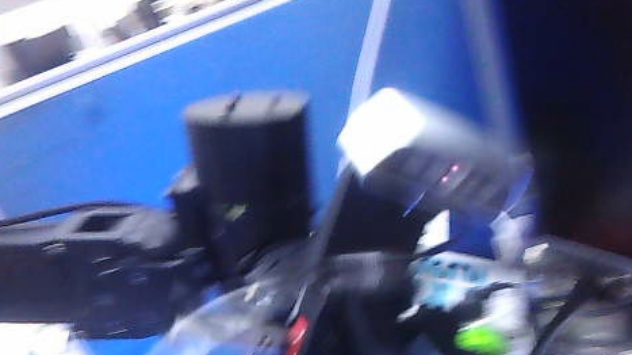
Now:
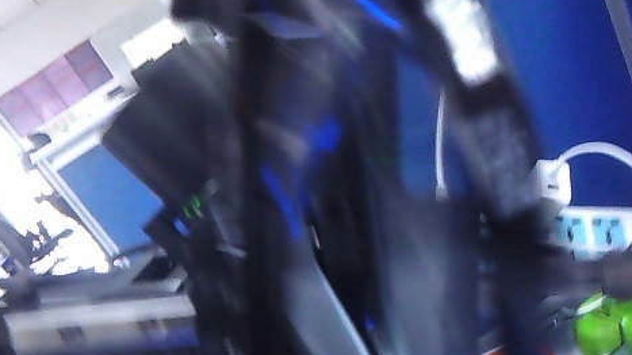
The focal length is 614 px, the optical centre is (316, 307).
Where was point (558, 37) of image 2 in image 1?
[450, 98]
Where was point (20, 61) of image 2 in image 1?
out of view
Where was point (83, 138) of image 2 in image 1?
out of view
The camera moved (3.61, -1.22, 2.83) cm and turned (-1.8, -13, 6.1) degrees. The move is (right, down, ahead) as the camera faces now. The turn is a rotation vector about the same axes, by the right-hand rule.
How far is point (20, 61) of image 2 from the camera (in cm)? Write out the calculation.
Match in image 1: out of view, so can't triangulate
Estimated depth ~ 451.6 cm
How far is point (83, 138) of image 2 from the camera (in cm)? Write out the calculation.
Match in image 1: out of view, so can't triangulate
Estimated depth ~ 58.0 cm
